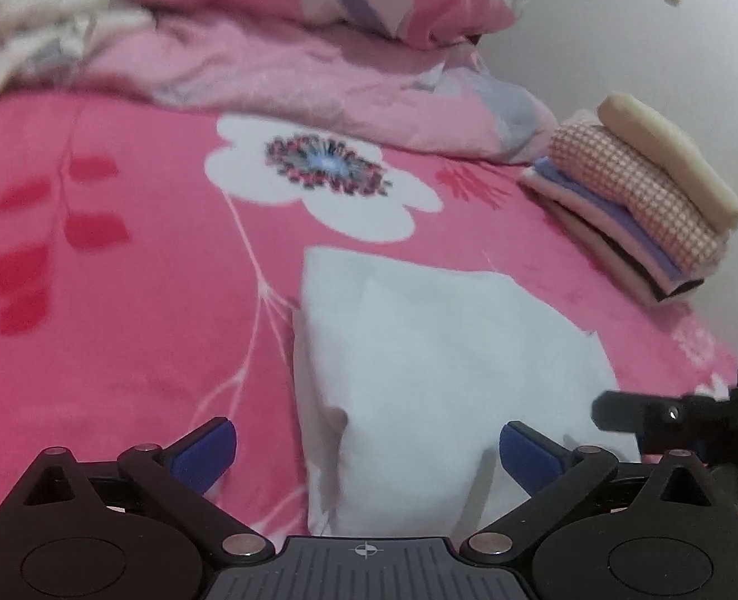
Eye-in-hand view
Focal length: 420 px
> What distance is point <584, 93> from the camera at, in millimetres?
Approx. 1349 millimetres.
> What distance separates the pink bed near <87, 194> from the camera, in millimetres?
Approx. 249 millimetres.
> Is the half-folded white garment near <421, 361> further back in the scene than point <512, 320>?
No.
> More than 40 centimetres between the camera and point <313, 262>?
No.
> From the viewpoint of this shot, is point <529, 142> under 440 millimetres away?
No.
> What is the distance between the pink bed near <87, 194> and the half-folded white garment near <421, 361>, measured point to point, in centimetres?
Approx. 26.3 centimetres.
